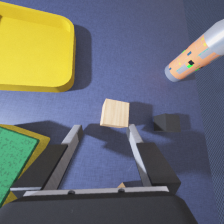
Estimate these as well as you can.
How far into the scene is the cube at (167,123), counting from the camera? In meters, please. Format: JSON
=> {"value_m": 0.174}
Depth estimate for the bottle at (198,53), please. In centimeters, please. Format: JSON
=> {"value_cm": 18.1}
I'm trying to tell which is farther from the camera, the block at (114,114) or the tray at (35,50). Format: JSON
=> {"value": "tray"}
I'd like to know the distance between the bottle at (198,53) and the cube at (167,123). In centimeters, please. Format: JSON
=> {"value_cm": 16.4}
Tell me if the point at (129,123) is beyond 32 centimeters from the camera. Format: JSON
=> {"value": false}
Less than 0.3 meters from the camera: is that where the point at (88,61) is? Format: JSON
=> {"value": true}
